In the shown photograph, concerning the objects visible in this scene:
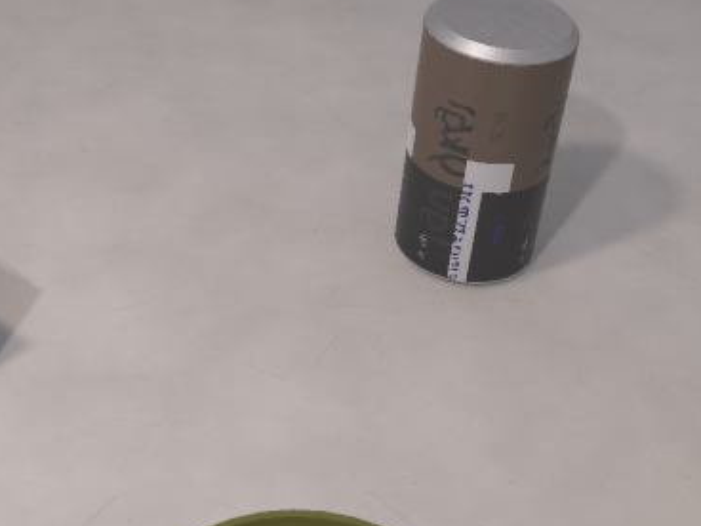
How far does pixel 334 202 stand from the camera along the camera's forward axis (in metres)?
0.636

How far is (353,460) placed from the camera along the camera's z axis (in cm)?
50.0

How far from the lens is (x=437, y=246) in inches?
22.86

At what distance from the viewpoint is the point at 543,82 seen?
52.9 centimetres

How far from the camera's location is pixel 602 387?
54.7 centimetres

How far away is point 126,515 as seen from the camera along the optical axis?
46.8 cm

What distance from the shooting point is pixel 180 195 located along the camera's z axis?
2.064ft

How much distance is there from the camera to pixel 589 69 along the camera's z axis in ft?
2.524
